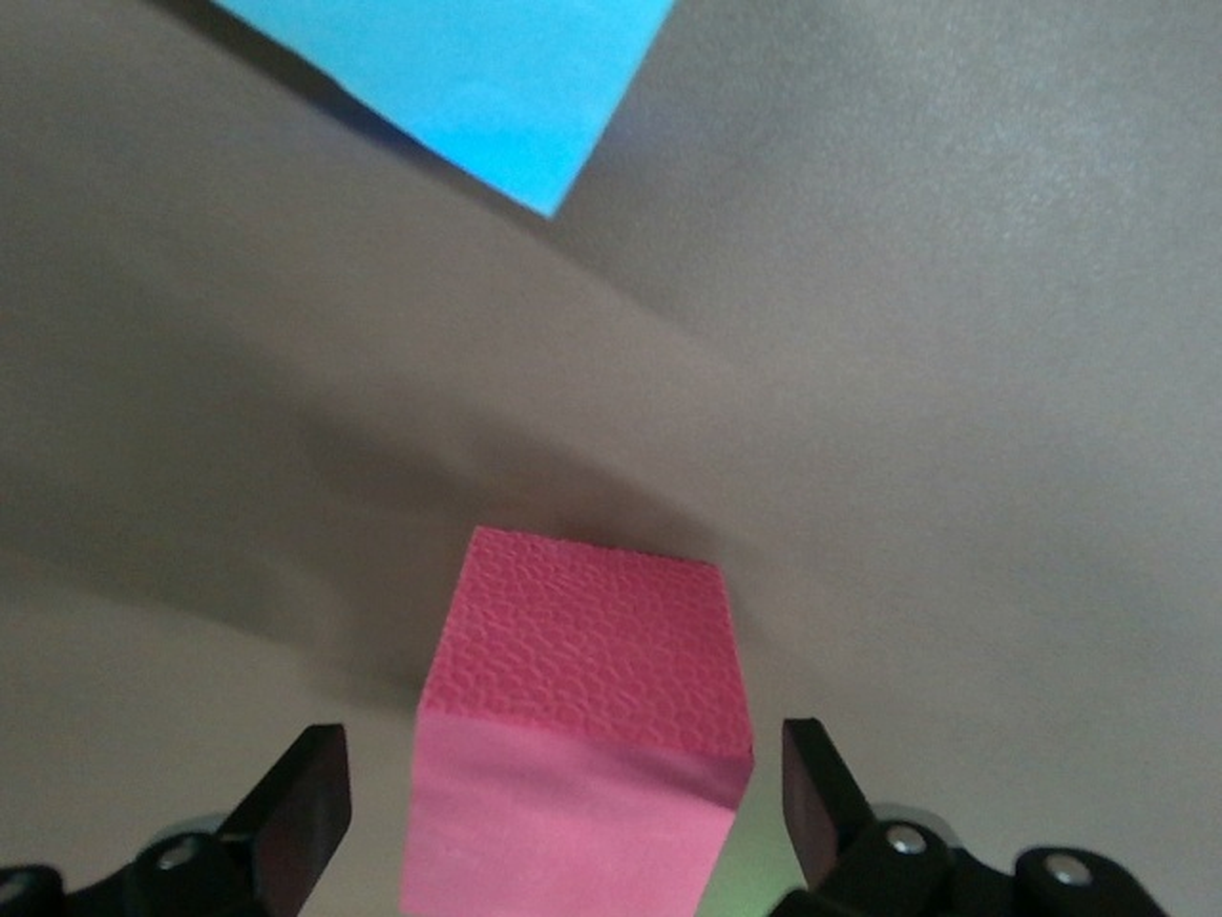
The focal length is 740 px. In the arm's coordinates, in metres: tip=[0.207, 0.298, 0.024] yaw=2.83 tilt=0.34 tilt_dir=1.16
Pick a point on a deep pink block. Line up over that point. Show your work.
Deep pink block: pixel (573, 767)
Going straight down, the gripper lands at: (567, 730)
Offset right in the image ≈ 0.004 m
Offset up in the image ≈ 0.023 m, after correcting for the viewing angle (in raw pixels, the point is below the landing spot)
Image right, in the arm's axes = (cos(yaw), sin(yaw)) = (cos(2.83), sin(2.83)) = (-0.952, 0.307)
Image up, in the arm's axes = (-sin(yaw), cos(yaw)) = (-0.307, -0.952)
Move = offset right · image right + offset up · image up = 0.004 · (-0.952, 0.307) + 0.023 · (-0.307, -0.952) = (-0.011, -0.021) m
Target = tip + move = (0.207, 0.298) + (-0.011, -0.021) = (0.196, 0.277) m
Distance to move = √((-0.011)² + (-0.021)²) = 0.024 m
Lined up to begin with (within 0.02 m)? 0.024 ≥ 0.02, so no
